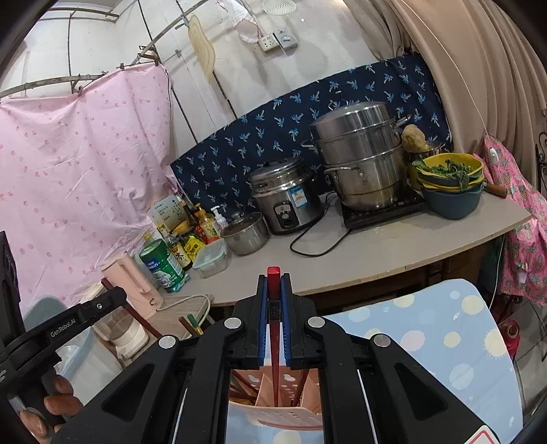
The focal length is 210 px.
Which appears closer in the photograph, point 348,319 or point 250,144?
point 348,319

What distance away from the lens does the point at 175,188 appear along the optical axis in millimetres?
1142

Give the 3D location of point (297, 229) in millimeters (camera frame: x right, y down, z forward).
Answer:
(84, 1, 796)

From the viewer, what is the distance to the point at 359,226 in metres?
0.642

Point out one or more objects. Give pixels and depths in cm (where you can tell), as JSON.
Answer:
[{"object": "red chopstick", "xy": [273, 276], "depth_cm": 11.0}, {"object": "pink utensil holder", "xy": [277, 420]}]

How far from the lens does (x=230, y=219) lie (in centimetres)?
119.0

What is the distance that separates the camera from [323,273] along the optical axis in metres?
0.537

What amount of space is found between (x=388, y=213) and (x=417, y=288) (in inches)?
11.05

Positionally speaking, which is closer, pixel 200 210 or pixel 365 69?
pixel 365 69

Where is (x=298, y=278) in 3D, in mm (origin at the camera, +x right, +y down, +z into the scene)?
(65, 132, 563)

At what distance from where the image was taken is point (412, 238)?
48.2 cm

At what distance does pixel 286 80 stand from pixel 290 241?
30.80 inches

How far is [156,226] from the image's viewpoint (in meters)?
0.982

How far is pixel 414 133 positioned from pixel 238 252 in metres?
0.797

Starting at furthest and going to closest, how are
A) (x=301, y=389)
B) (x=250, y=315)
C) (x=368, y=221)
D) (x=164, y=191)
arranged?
(x=164, y=191) > (x=368, y=221) > (x=301, y=389) > (x=250, y=315)

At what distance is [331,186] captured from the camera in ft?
3.161

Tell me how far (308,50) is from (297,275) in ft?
3.364

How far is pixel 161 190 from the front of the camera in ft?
3.386
